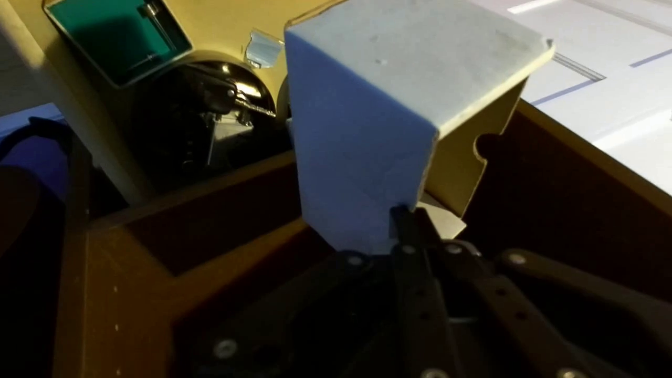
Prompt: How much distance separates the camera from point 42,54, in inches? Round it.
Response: 9 inches

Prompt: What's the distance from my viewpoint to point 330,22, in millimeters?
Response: 162 millimeters

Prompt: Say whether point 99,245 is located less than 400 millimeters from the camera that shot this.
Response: Yes

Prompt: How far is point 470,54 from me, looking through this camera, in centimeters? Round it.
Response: 15 centimeters

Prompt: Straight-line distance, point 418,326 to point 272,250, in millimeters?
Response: 290 millimeters

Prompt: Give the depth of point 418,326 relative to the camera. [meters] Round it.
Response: 0.08 meters

